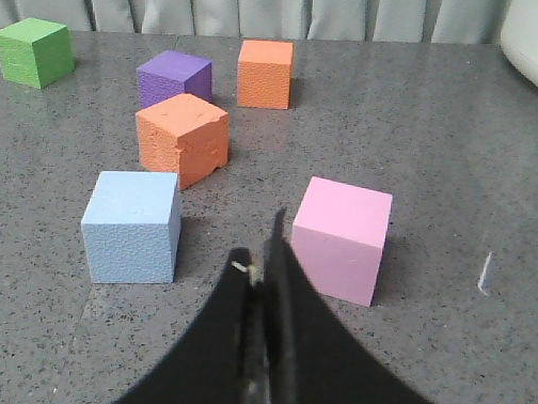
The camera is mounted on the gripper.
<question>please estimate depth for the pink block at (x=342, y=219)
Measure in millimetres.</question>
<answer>around 366 mm</answer>
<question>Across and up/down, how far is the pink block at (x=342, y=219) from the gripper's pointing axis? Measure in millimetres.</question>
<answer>58 mm right, 108 mm down</answer>
